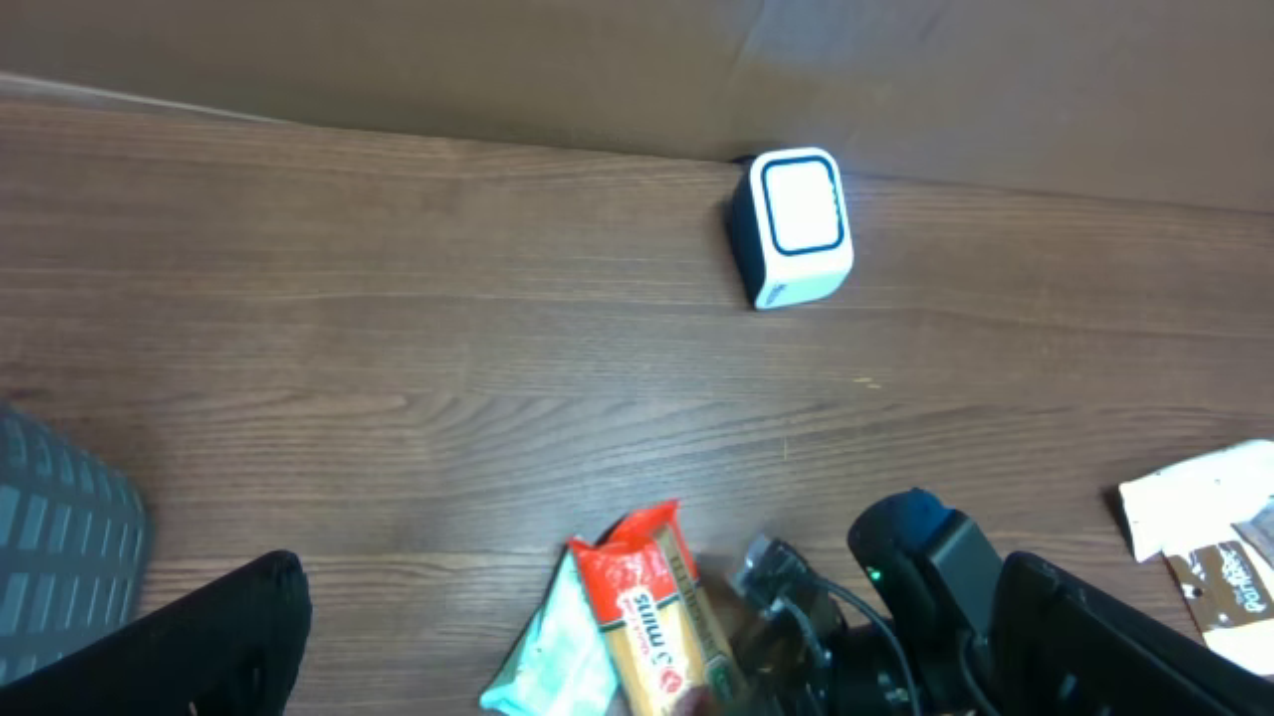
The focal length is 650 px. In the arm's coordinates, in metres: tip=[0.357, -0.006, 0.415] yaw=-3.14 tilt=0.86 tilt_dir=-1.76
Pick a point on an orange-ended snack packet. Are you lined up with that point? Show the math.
Orange-ended snack packet: at (639, 573)
Where the gripper would land, going straight down: (512, 609)
Gap right in the image: about 0.089 m
Gap up in the image: about 0.026 m
Image right, in the arm's axes = (cos(yaw), sin(yaw)) = (cos(-3.14), sin(-3.14)) = (-1.000, -0.002)
Image up, in the arm's axes = (-sin(yaw), cos(yaw)) = (0.002, -1.000)
Move = gap right * image right + gap up * image up = 0.089 * (-1.000, -0.002) + 0.026 * (0.002, -1.000) = (-0.089, -0.026) m
New position = tip + move = (0.357, -0.006) + (-0.089, -0.026) = (0.268, -0.032) m
Length of the move = sqrt((-0.089)^2 + (-0.026)^2) = 0.093 m
Lined up (within 0.02 m)? 0.093 >= 0.02, so no
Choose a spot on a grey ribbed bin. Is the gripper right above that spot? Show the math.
Grey ribbed bin: at (72, 516)
Where the gripper would land, going straight down: (512, 609)
Gap right in the image: about -0.241 m
Gap up in the image: about 0.041 m
Image right, in the arm's axes = (cos(yaw), sin(yaw)) = (cos(-3.14), sin(-3.14)) = (-1.000, -0.002)
Image up, in the arm's axes = (-sin(yaw), cos(yaw)) = (0.002, -1.000)
Move = gap right * image right + gap up * image up = -0.241 * (-1.000, -0.002) + 0.041 * (0.002, -1.000) = (0.241, -0.041) m
New position = tip + move = (0.357, -0.006) + (0.241, -0.041) = (0.598, -0.047) m
Length of the move = sqrt(0.241^2 + (-0.041)^2) = 0.244 m
Lined up (within 0.02 m)? 0.244 >= 0.02, so no
